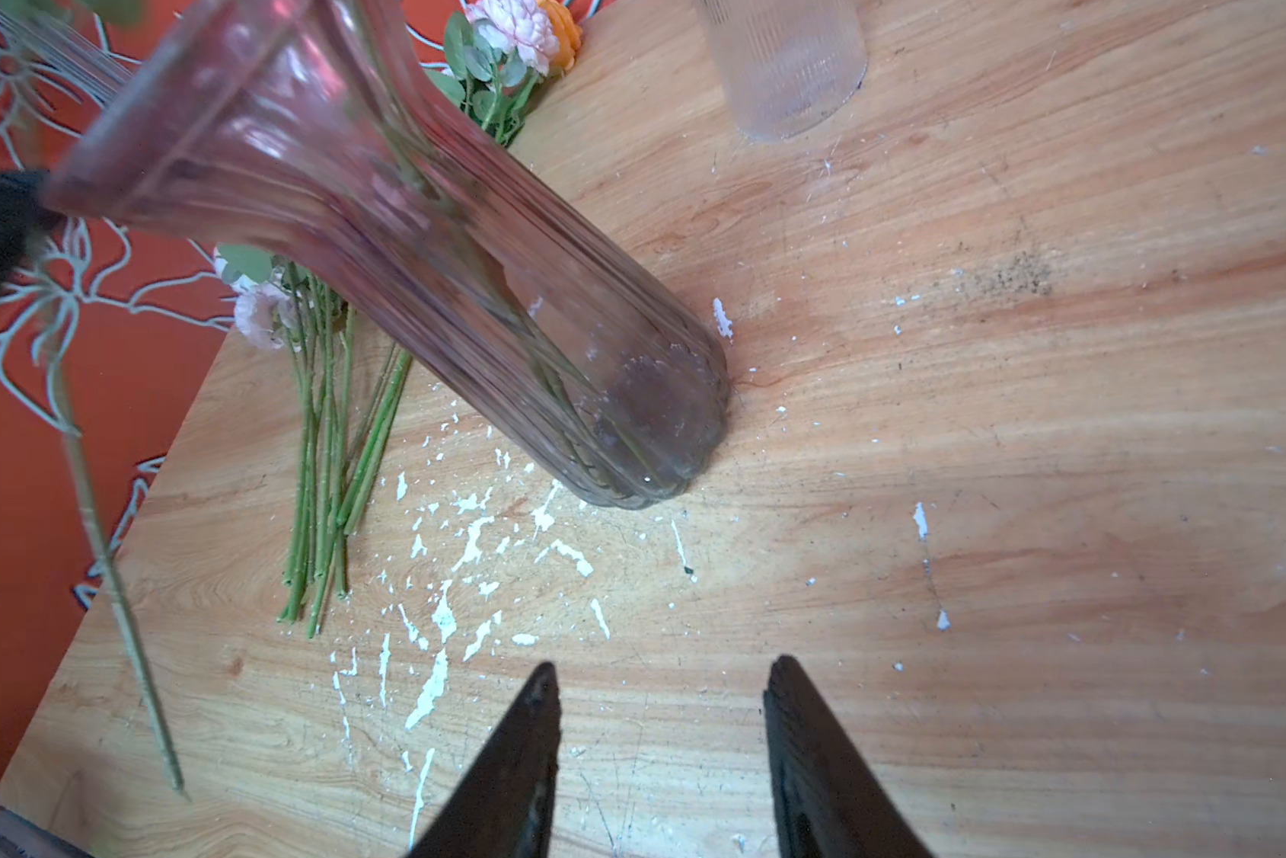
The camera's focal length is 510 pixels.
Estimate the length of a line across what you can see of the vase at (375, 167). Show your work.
Physical span ≈ 20.0 cm
Endpoints: (157, 49), (723, 357)
Span in pixels = √((723 - 157)² + (357 - 49)²) = 644 px
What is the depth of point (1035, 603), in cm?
16.9
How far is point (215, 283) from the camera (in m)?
0.744
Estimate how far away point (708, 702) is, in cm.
20.5
